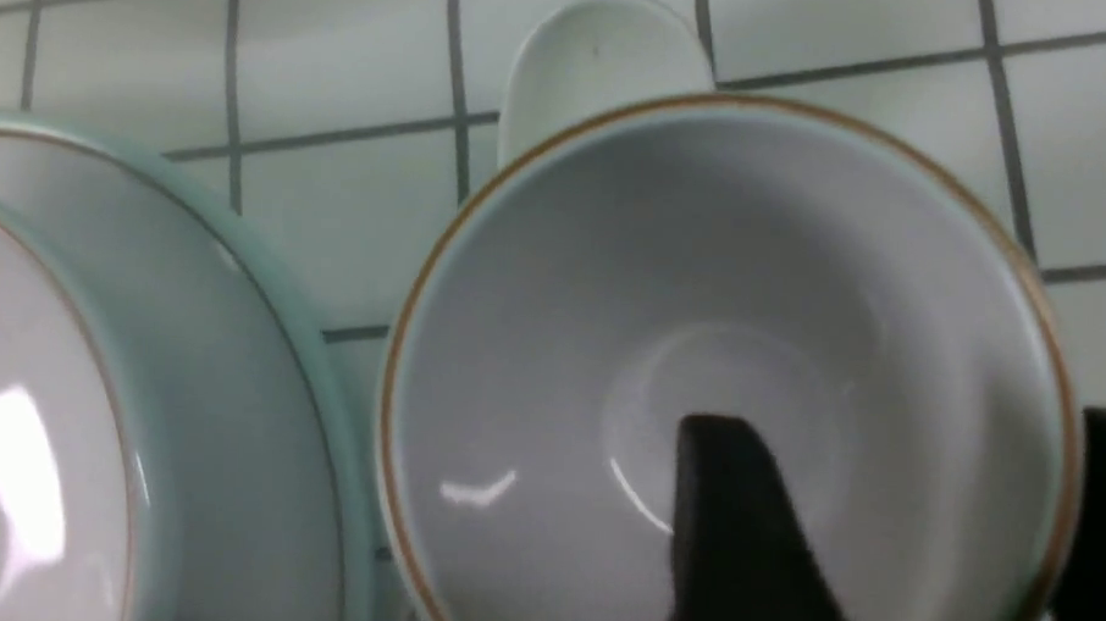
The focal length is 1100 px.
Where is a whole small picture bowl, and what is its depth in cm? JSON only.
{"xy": [724, 258], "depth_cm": 15.6}
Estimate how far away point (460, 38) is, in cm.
22.2
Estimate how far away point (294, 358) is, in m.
0.197
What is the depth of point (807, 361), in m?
0.161
